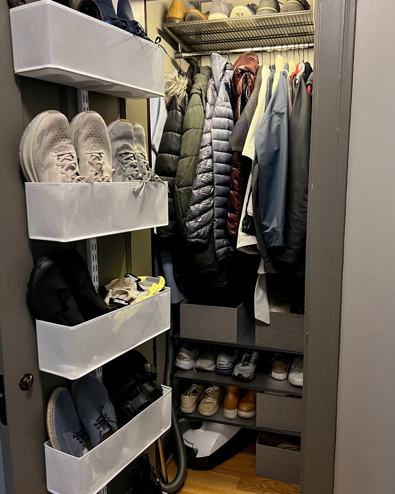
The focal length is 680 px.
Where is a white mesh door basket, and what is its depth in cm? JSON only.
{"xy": [93, 209], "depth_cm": 201.7}
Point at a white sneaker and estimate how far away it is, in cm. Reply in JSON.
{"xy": [49, 150], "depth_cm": 199.0}
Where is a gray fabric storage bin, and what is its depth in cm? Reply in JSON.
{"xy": [214, 321], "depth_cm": 300.6}
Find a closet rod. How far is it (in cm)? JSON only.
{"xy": [243, 51], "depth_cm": 306.5}
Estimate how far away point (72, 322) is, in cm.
204.0
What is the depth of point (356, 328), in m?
1.936
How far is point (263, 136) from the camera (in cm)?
261.9
